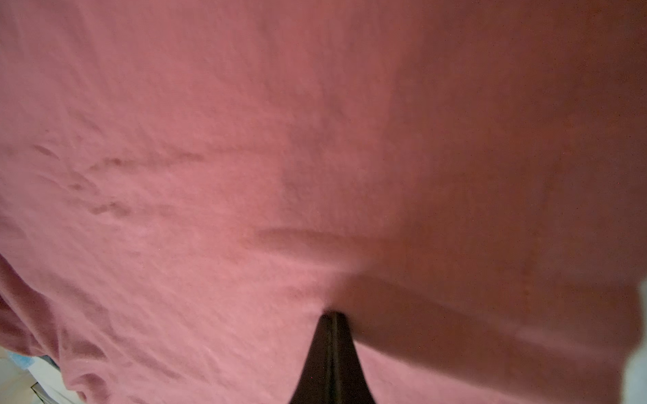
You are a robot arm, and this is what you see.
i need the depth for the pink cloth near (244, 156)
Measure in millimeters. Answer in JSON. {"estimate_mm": 80}
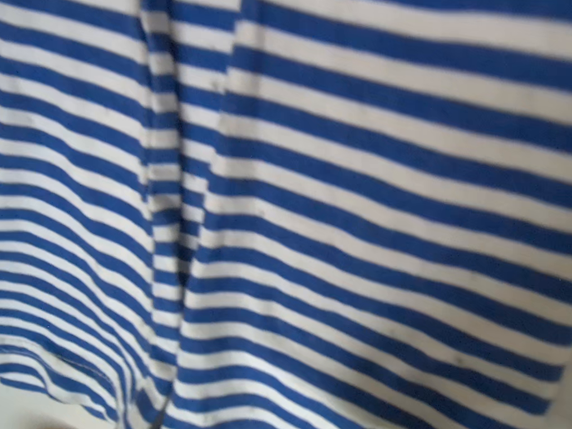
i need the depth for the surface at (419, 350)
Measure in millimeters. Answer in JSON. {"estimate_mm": 92}
